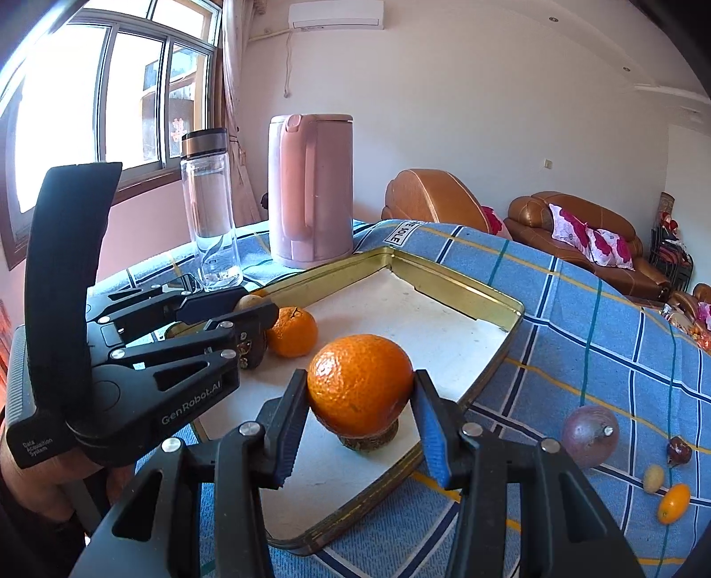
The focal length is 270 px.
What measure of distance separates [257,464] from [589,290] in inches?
15.19

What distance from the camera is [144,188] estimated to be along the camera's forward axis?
96.0 cm

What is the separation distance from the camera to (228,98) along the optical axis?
1.44 metres

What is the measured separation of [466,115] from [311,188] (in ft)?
7.61

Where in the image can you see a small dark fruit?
[679,451]

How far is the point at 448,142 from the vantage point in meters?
1.95

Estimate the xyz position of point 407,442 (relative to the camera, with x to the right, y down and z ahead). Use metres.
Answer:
(0.033, 0.091, 0.166)

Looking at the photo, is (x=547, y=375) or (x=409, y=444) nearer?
(x=409, y=444)

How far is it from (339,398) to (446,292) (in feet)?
0.80

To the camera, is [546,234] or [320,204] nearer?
[320,204]

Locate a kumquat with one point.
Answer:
(674,503)

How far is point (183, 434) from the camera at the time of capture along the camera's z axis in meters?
0.15

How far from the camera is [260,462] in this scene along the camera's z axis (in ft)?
0.21

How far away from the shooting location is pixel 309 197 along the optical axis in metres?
0.32

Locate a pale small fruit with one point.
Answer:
[653,479]

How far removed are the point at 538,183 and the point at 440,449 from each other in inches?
113.24

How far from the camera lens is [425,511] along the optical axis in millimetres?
126

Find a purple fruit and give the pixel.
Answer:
(589,436)

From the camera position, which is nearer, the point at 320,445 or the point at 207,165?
the point at 320,445

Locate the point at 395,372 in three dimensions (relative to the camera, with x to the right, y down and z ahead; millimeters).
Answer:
(14, 24, 98)

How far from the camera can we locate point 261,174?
2143mm
